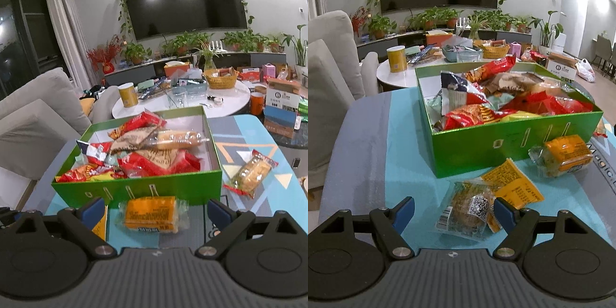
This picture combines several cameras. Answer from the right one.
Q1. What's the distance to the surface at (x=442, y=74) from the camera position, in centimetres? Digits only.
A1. 20.7

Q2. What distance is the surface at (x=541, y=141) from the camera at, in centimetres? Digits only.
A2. 21.8

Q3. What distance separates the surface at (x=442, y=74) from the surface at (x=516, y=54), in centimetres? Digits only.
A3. 249.1

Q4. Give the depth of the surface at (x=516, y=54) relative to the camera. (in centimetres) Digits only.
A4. 215.6

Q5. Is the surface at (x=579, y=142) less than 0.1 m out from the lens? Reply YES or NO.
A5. NO

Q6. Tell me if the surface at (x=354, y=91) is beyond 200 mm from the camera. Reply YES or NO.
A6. YES

